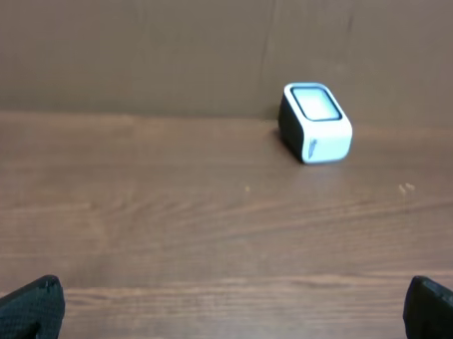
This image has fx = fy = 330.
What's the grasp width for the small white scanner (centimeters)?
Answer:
about 11.3 centimeters
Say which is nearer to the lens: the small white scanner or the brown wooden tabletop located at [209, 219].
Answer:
the brown wooden tabletop
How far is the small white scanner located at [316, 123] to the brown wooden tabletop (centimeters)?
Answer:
about 23.5 centimeters
